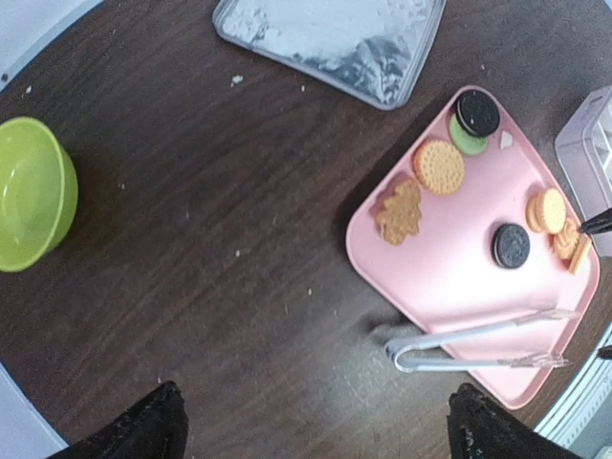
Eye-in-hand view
From the black sandwich cookie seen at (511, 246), the jaws are off to the left as seen in the photo.
Compared with the tray seen at (441, 277), the jaws are further to the left in the image.
